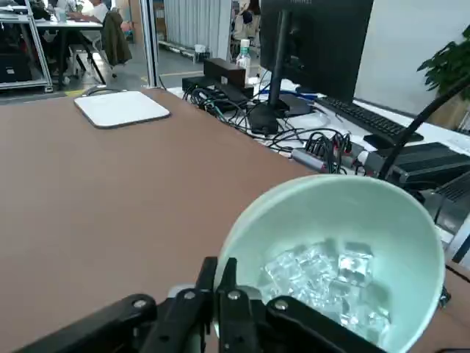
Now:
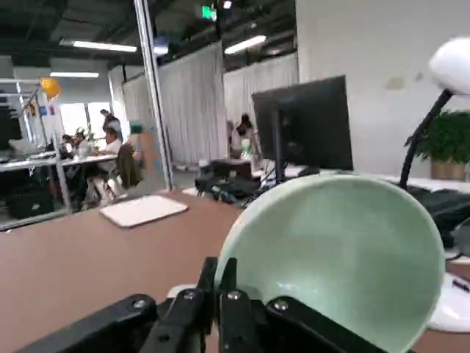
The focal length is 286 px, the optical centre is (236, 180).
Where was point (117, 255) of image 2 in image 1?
[89, 161]
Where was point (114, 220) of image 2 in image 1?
[88, 116]
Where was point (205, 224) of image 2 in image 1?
[185, 138]
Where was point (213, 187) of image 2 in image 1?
[200, 94]
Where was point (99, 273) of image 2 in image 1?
[68, 181]
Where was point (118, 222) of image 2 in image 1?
[93, 120]
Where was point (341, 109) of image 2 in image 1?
[359, 29]
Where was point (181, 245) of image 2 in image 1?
[156, 160]
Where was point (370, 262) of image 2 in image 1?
hidden
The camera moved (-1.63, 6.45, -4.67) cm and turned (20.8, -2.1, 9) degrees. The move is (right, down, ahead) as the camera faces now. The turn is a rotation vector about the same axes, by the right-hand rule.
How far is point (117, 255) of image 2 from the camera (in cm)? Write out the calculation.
In image 1: (89, 161)
Lens distortion: small
With the camera's turn undone = (89, 161) rotated by (-20.8, 2.1, -9) degrees = (101, 290)
Parallax in y = 290 - 255 = 35 px
Pixels from centre = 290 - 180 = 110 px
Depth = (focal length * move down - pixels from centre * move ahead) / parallax = (286 * 6.45 - 110 * (-4.67)) / 35 = (1844.7 - (-513.7)) / 35 = 2358.4 / 35 = 67.4 cm
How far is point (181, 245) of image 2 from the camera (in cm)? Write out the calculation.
In image 1: (156, 160)
Lens distortion: small
With the camera's turn undone = (156, 160) rotated by (-20.8, 2.1, -9) degrees = (170, 278)
Parallax in y = 278 - 245 = 33 px
Pixels from centre = 278 - 180 = 98 px
Depth = (focal length * move down - pixels from centre * move ahead) / parallax = (286 * 6.45 - 98 * (-4.67)) / 33 = (1844.7 - (-457.66)) / 33 = 2302.36 / 33 = 69.8 cm
